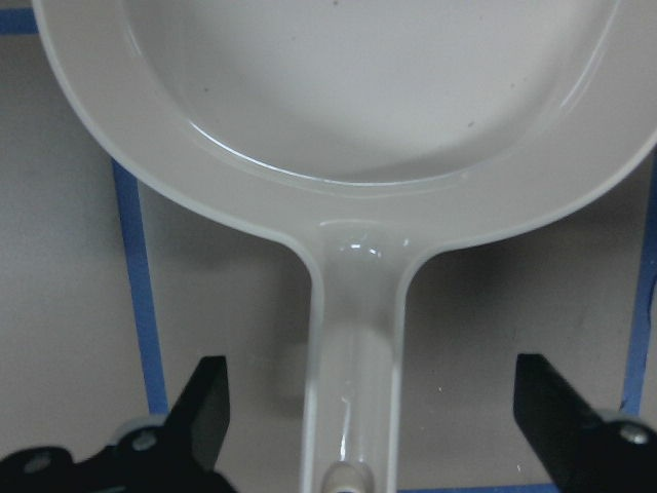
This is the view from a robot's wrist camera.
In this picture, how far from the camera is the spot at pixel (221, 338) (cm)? 23.0 cm
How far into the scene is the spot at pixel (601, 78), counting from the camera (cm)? 19.7 cm
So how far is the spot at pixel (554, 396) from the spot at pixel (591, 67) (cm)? 15.0 cm
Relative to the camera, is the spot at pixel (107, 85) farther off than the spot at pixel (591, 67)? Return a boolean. false
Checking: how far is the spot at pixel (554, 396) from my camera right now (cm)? 11.6 cm
